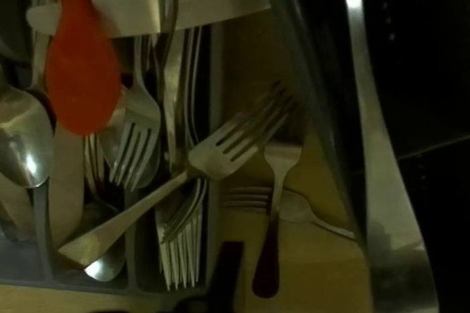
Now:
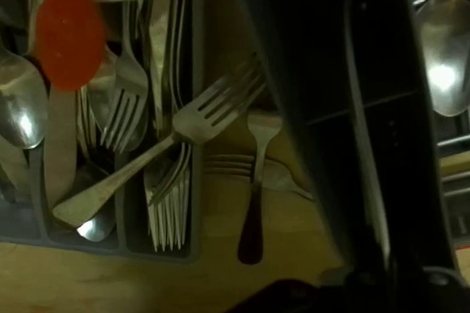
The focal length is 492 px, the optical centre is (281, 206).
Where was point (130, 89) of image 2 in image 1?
[141, 123]
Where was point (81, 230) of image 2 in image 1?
[89, 269]
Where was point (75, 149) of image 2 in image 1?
[82, 185]
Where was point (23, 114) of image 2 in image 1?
[27, 152]
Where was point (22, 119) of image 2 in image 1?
[26, 157]
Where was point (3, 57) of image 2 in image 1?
[5, 93]
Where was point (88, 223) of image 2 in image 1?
[97, 262]
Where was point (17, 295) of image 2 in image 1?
out of view
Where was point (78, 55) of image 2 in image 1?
[92, 95]
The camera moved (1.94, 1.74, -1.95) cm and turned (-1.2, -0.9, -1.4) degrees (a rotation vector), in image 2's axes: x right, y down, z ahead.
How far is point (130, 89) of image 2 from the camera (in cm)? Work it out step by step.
In image 1: (141, 123)
Lens distortion: small
Without the rotation = (141, 123) rotated by (1.2, 0.9, 1.4) degrees = (151, 109)
Shift in x = 151 - 130 = 21 px
Pixels from centre = 151 - 281 = -130 px
Depth = (focal length * move right - pixels from centre * move ahead) / shift = (492 * 1.94 - (-130) * (-1.95)) / 21 = (954.48 - 253.5) / 21 = 700.98 / 21 = 33.4 cm
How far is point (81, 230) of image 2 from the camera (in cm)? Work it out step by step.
In image 1: (89, 269)
Lens distortion: small
Without the rotation = (89, 269) rotated by (1.2, 0.9, 1.4) degrees = (97, 254)
Shift in y = 254 - 230 = 24 px
Pixels from centre = 254 - 206 = 48 px
Depth = (focal length * move down - pixels from centre * move ahead) / shift = (492 * 1.74 - 48 * (-1.95)) / 24 = (856.08 - (-93.6)) / 24 = 949.68 / 24 = 39.6 cm
